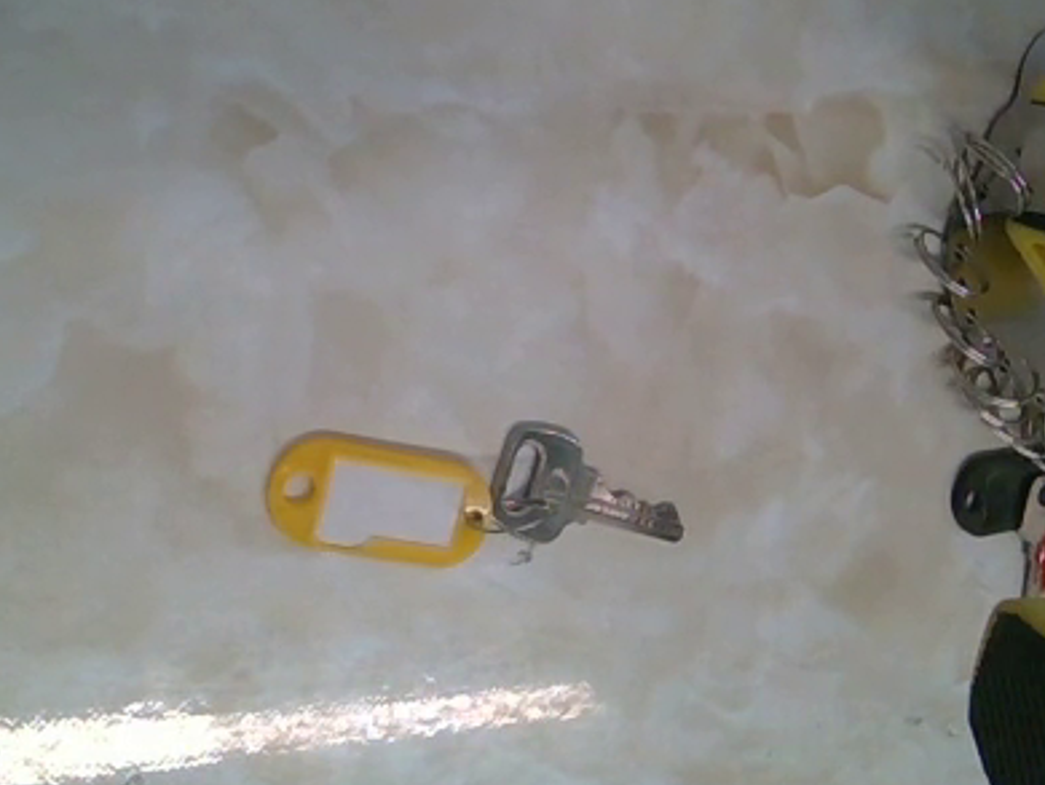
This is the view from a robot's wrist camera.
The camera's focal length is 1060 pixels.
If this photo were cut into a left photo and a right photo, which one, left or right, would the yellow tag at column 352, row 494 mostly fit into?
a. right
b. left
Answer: b
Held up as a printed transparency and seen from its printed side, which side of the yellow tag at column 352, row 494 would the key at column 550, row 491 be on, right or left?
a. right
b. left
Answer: a
